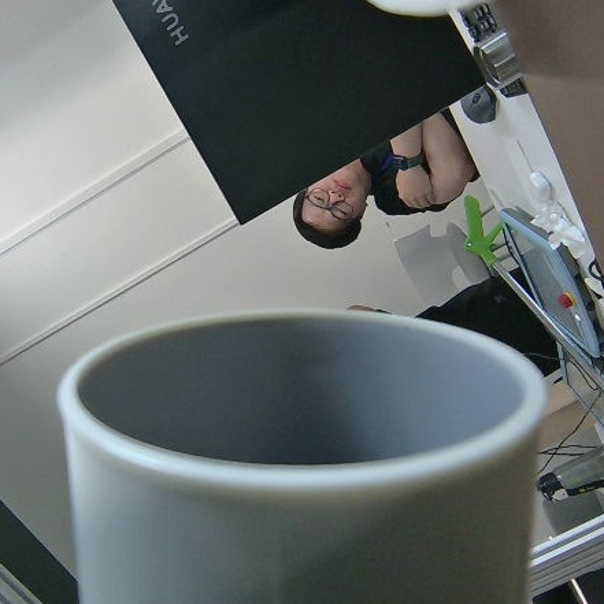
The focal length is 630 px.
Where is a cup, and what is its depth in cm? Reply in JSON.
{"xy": [284, 456], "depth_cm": 15.8}
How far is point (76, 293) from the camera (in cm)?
283.8
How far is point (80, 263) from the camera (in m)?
2.793
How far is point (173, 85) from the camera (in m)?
0.734
